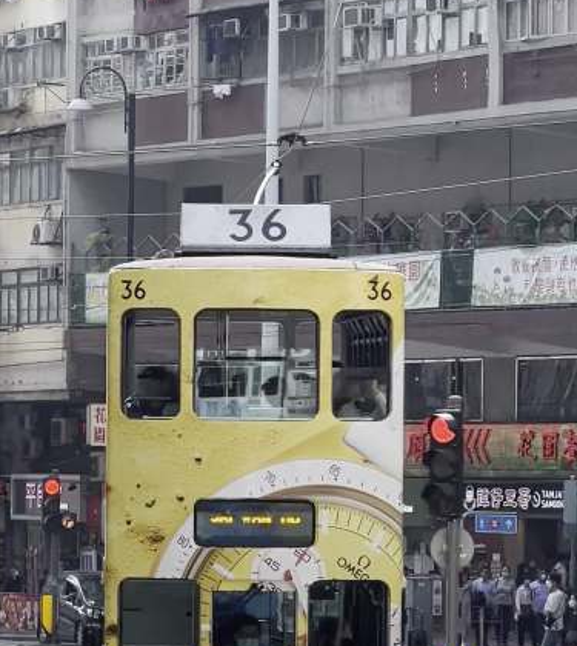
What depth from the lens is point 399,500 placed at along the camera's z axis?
13.3m

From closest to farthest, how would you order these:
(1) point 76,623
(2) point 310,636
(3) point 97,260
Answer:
(2) point 310,636, (1) point 76,623, (3) point 97,260

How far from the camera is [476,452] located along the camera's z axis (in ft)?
166

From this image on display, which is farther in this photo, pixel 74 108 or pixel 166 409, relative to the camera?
pixel 74 108

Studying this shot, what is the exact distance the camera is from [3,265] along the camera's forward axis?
57766 millimetres

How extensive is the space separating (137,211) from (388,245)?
8.98 m

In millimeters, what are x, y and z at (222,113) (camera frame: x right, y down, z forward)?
(-1368, -4336, 52228)

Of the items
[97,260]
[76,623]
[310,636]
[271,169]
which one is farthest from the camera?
[97,260]

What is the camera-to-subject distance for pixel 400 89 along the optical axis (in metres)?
48.9

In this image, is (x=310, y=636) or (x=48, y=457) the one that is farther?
(x=48, y=457)

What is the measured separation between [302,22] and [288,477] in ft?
125

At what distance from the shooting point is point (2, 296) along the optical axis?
5771 centimetres

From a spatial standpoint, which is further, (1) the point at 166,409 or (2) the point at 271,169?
(2) the point at 271,169

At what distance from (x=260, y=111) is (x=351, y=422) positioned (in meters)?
38.3

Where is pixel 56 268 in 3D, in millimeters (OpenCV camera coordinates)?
(-5207, -1227, 56467)

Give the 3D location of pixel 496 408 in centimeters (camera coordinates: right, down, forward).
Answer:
(420, 173, 5116)

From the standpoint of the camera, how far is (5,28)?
5843cm

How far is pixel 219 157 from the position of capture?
53.3 meters

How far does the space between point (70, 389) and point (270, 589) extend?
42.3 m

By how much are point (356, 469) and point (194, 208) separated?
6.47ft

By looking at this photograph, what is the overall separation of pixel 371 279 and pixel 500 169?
37053 millimetres

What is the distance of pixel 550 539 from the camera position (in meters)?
49.9

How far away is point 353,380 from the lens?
525 inches
